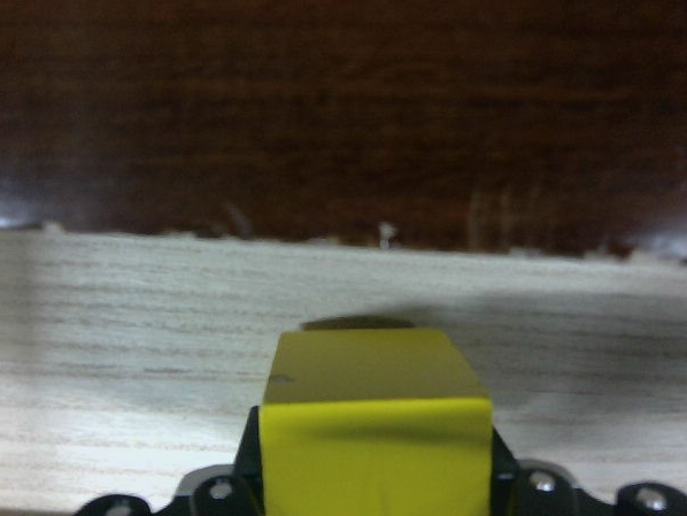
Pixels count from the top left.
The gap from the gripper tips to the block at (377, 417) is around 0.051 m.
